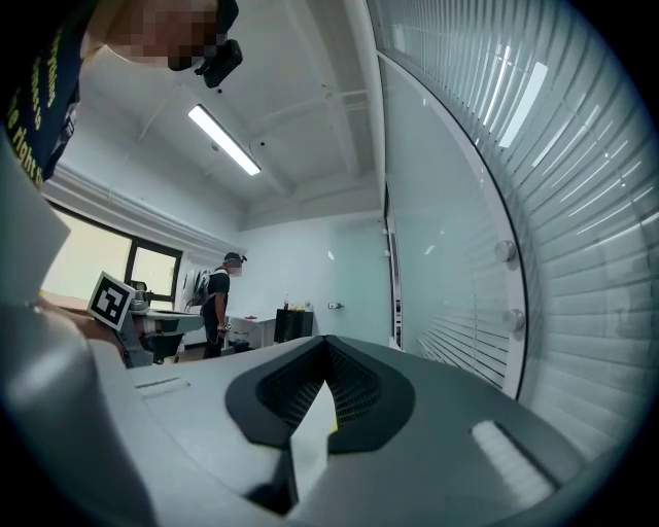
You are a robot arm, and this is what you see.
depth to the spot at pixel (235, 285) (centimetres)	301.7
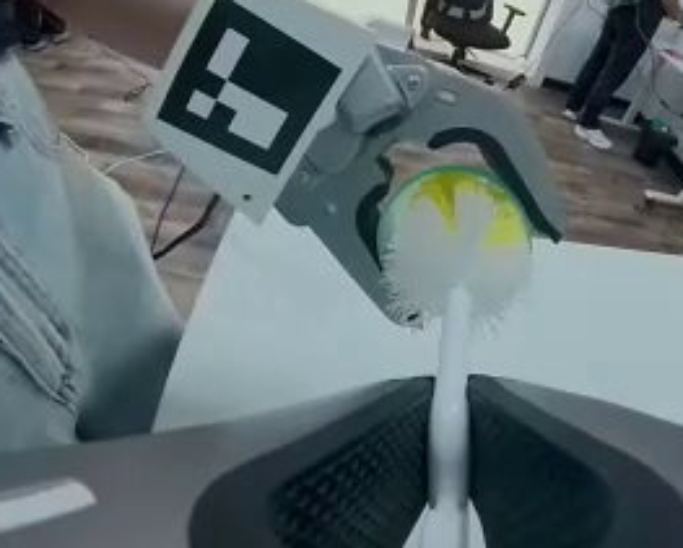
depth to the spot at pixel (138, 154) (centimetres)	170.8
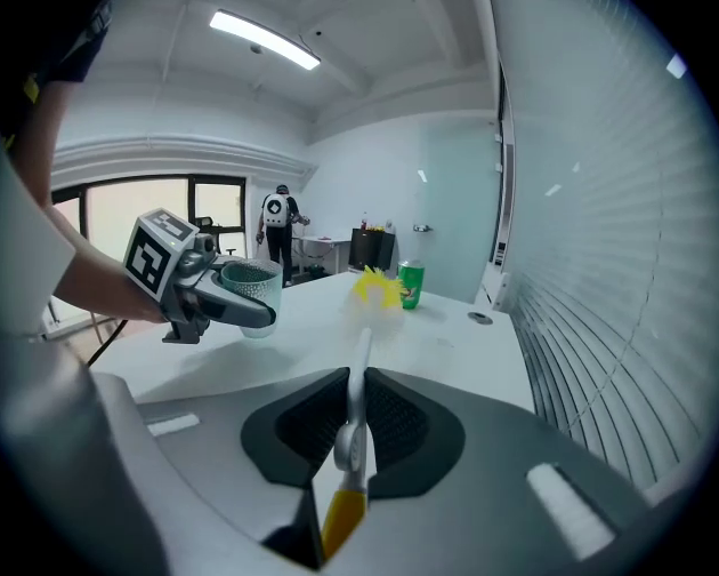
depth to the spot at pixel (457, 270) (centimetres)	184.4
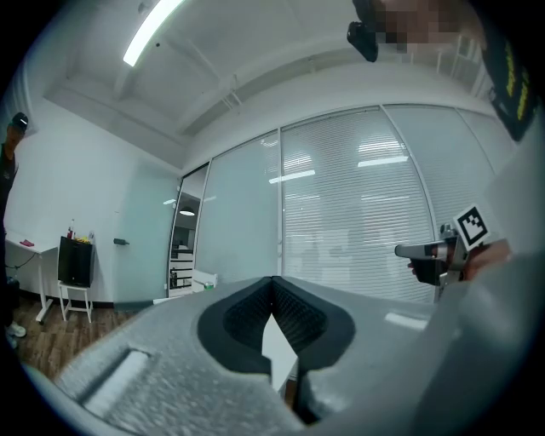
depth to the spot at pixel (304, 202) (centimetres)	98.1
